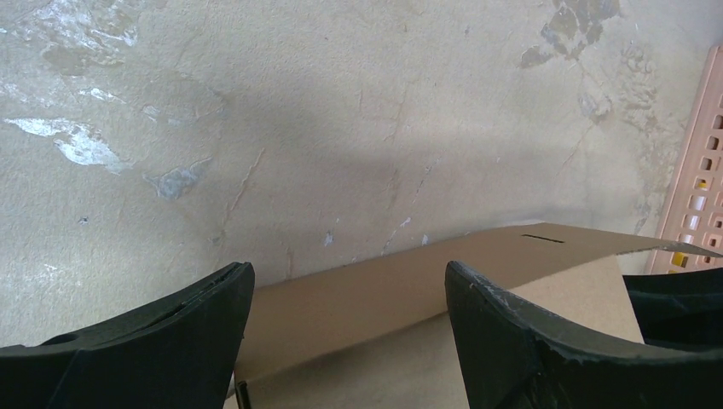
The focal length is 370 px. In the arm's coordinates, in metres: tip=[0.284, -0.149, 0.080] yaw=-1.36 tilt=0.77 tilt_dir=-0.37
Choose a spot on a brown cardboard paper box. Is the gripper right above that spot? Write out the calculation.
Brown cardboard paper box: at (347, 347)
Going straight down, the gripper lands at: (295, 229)
Offset right in the picture ≈ -0.010 m, after correcting for the viewing angle (in raw pixels, the point is right of the landing spot)
Offset up in the picture ≈ -0.019 m
Picture right, in the arm's axes = (cos(yaw), sin(yaw)) = (cos(-1.36), sin(-1.36)) = (0.209, -0.978)
Picture up, in the arm's axes = (-sin(yaw), cos(yaw)) = (0.978, 0.209)
Move = offset right × picture right + offset up × picture up = -0.010 × (0.209, -0.978) + (-0.019) × (0.978, 0.209) = (-0.021, 0.006) m
Target = tip + move = (0.284, -0.149) + (-0.021, 0.006) = (0.263, -0.143) m
Distance to move = √((-0.021)² + 0.006²) = 0.022 m
Lined up (within 0.02 m)? 0.022 ≥ 0.02, so no
